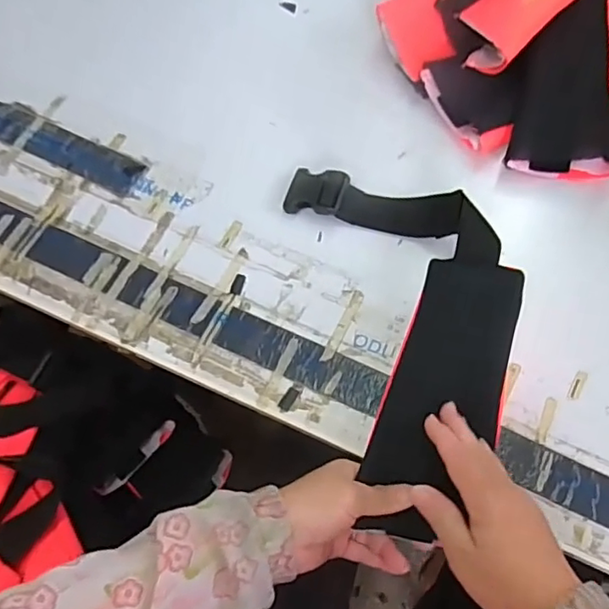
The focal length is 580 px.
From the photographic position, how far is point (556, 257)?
1.714 ft

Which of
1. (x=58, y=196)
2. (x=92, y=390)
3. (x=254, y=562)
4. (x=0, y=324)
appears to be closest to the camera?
(x=254, y=562)

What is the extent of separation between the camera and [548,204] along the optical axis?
542 mm

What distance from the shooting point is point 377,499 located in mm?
430

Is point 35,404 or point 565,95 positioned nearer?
point 565,95

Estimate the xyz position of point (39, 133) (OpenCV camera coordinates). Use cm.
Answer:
(-25.6, -16.6, 65.2)

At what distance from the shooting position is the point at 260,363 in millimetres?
517

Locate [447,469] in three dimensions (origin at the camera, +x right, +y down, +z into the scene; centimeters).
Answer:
(9.9, 11.4, 38.6)

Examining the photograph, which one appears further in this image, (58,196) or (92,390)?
(92,390)

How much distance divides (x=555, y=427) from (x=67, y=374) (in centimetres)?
49.6

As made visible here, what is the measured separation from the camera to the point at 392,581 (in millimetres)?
1079

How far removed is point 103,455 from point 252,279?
11.55 inches

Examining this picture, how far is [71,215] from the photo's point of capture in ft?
1.986

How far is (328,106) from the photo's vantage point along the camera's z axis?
2.029ft

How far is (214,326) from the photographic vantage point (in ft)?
1.760

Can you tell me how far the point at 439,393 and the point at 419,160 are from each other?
0.829ft

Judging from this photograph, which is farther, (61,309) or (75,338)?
(75,338)

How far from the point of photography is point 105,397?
687 millimetres

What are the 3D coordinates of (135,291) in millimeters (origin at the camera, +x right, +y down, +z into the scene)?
(-148, -9, 562)

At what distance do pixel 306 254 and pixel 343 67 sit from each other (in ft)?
0.730

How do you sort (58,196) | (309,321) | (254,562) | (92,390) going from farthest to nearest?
(92,390) > (58,196) > (309,321) > (254,562)

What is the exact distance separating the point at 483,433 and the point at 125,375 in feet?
1.412

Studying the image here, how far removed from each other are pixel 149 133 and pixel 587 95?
0.430m
